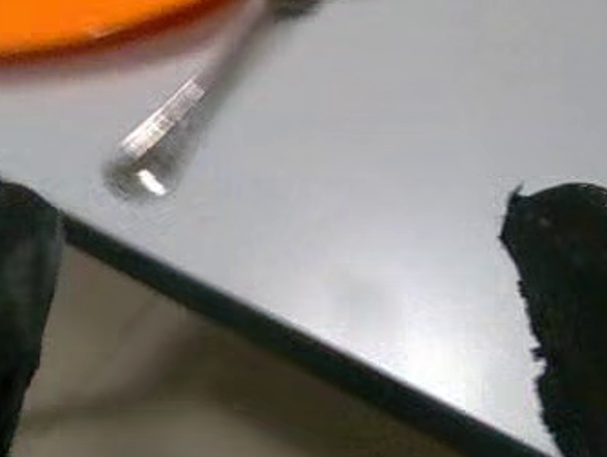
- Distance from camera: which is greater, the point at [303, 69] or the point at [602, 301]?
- the point at [303, 69]
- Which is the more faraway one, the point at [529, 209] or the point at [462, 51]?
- the point at [462, 51]
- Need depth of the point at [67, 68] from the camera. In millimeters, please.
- about 281 millimetres
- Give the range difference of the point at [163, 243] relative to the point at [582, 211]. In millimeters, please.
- about 133 millimetres
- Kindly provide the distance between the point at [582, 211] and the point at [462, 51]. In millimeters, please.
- about 224 millimetres
